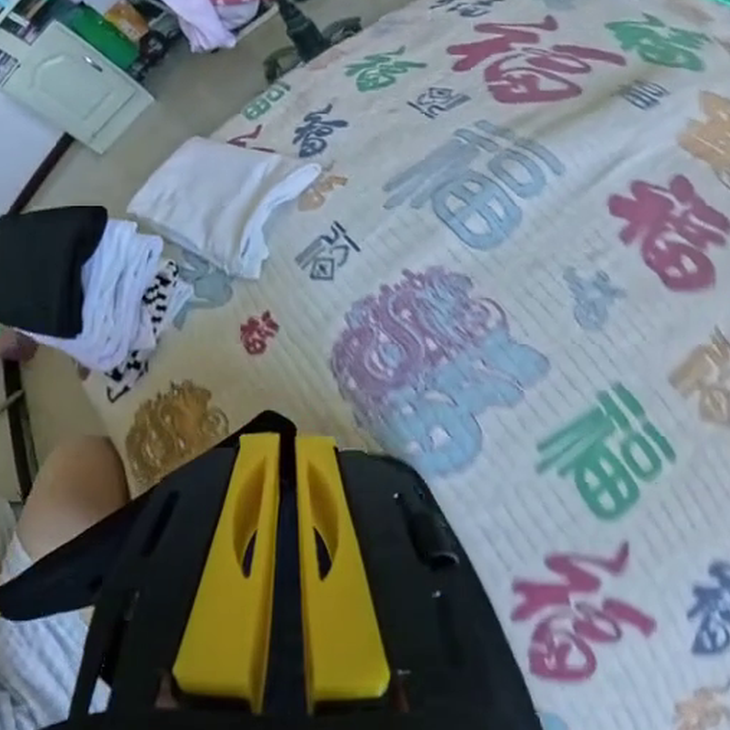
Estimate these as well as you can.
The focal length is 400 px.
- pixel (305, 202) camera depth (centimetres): 40.7
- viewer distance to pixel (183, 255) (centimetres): 43.1
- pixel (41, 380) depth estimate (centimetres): 132.1
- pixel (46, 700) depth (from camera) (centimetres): 25.2
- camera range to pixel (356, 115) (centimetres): 42.5
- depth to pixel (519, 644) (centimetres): 22.9
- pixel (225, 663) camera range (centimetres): 5.0
